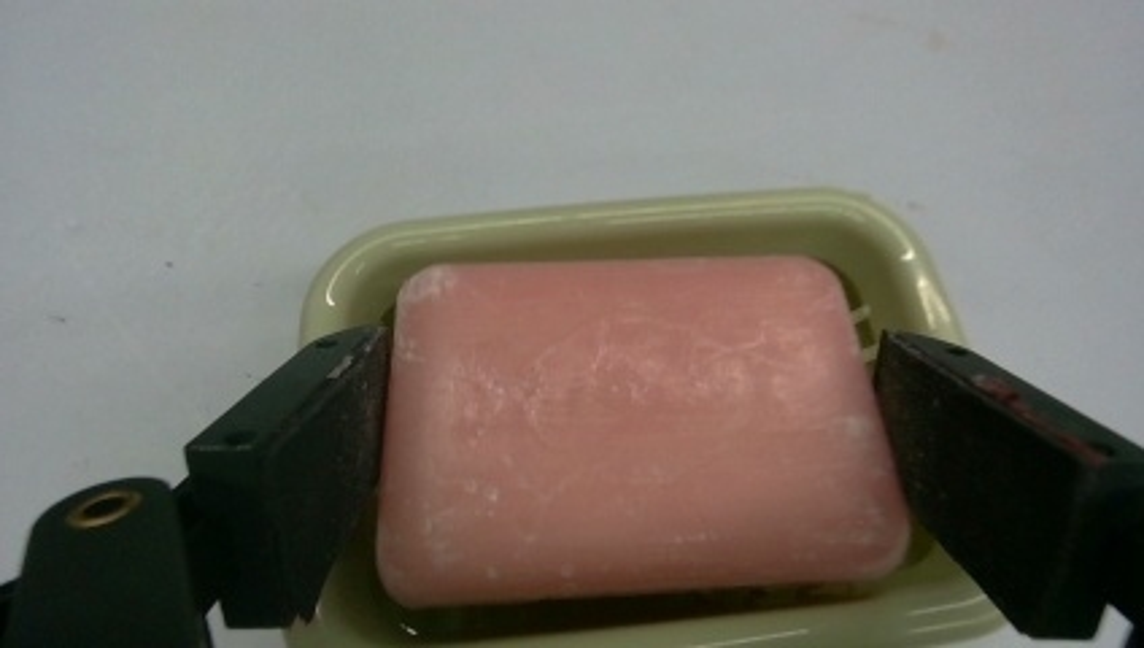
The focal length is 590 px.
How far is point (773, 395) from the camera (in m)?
0.088
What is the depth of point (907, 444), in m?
0.082
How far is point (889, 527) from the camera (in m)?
0.084
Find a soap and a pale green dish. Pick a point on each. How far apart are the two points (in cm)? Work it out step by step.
Soap: pixel (638, 449), depth ≈ 8.4 cm
Pale green dish: pixel (924, 608), depth ≈ 8.8 cm
Gap in the image plane ≈ 5.0 cm
Depth gap = 8.8 - 8.4 = 0.4 cm
Distance = √(gap in the image plane² + depth gap²) = √(5.0² + 0.4²) = 5.0 cm
